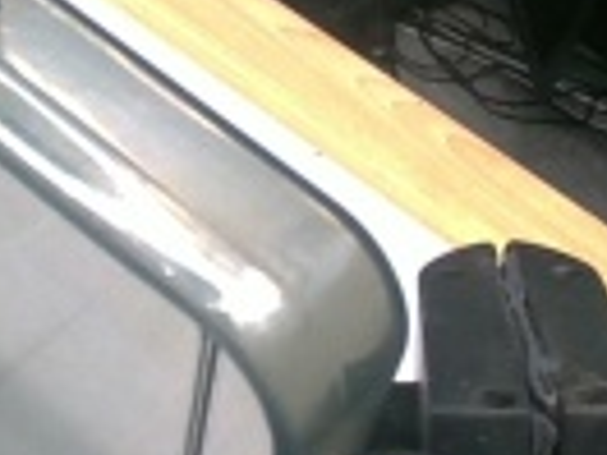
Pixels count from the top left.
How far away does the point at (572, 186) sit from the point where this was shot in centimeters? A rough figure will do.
162
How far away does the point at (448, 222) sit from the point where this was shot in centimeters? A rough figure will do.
38
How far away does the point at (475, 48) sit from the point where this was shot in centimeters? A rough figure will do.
188
